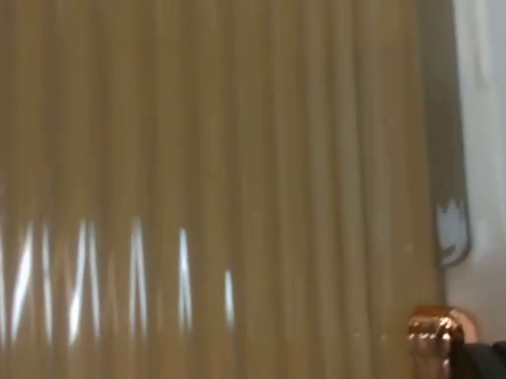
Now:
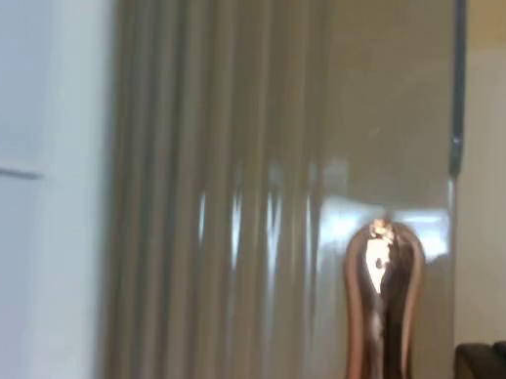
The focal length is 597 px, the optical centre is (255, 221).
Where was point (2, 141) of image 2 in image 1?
out of view
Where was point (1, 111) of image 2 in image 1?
out of view
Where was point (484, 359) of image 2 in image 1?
on the gripper
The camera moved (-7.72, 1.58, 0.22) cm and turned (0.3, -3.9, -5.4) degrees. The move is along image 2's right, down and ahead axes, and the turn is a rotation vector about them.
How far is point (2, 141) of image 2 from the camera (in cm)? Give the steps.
Match in image 1: out of view, so can't triangulate
Depth: about 36.1 cm
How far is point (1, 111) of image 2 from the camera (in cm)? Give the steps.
Match in image 1: out of view, so can't triangulate
Depth: about 35.7 cm
